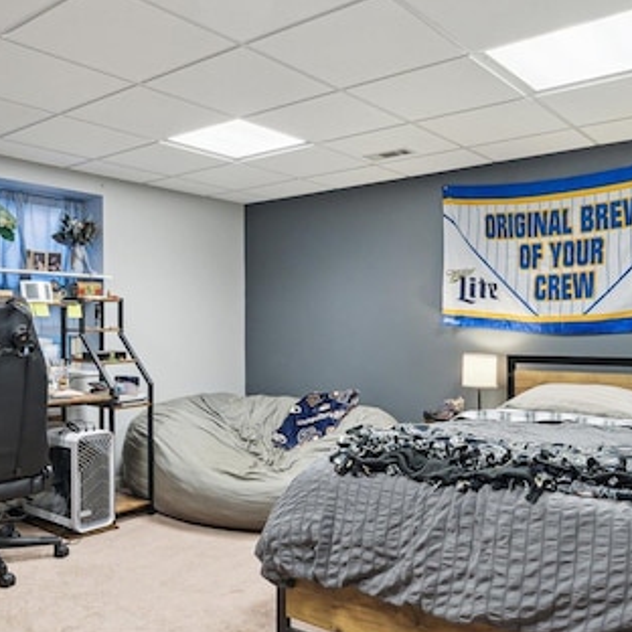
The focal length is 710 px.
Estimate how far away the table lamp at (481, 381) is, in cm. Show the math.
Opposite edges: (480, 352), (480, 408)
Real size ≈ 37.2 cm
Size in pixels = 408 - 352 = 56 px
Distance = focal length * real size / size in pixels = 710 * 37.2 / 56 = 471.6 cm
